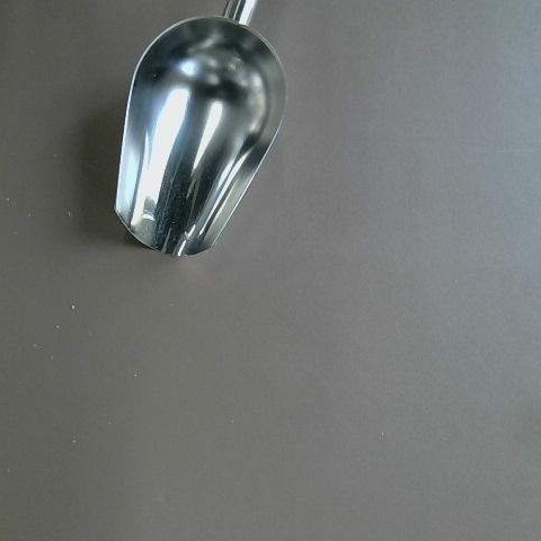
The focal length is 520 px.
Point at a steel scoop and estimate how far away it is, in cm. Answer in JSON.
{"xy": [206, 104], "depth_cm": 34.4}
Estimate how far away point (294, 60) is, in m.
0.37
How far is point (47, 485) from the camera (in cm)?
33.7
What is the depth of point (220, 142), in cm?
33.8
